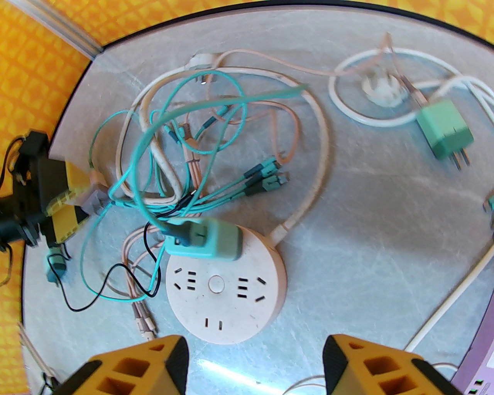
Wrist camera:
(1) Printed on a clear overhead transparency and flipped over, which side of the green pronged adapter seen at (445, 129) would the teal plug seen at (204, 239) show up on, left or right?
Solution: Right.
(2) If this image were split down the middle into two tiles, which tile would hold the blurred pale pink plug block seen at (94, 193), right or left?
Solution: Left.
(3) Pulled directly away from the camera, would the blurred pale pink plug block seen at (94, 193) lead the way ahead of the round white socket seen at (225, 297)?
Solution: Yes.
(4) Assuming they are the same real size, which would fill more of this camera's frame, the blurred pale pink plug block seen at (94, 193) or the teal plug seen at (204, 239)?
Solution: The teal plug.
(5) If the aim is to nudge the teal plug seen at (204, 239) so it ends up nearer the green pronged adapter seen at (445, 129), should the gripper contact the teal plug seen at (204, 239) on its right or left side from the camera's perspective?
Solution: Left.
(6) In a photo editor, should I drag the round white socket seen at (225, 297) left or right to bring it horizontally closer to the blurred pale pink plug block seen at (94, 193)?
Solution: Left.
